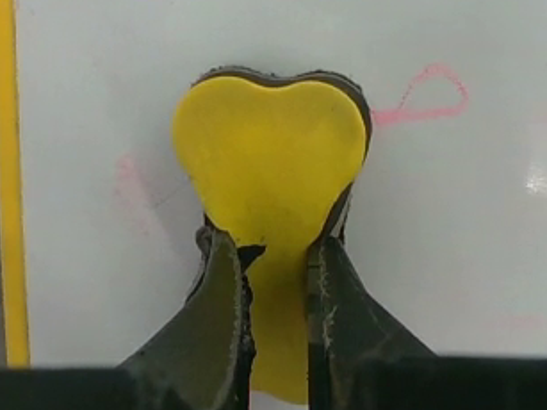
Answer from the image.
I want to know how far the heart eraser near (271, 150) is from the camera. [centimeters]

Its depth is about 13.4 cm.

Looking at this photo, what's the depth of point (330, 284), in centimeters?

Maybe 11.5 cm.

how far away is point (89, 109) from the camera in this shot
[centimeters]

The camera is 15.6 cm from point (89, 109).

How far is point (261, 195) from me, looking through this camera, in centimeters?

I'd say 13.7 cm.

Out of point (364, 204) and point (257, 104), which one is the farther away?

I'd go with point (364, 204).

Estimate how far from the lens point (403, 223) is. [centimeters]

Around 15.6 cm.

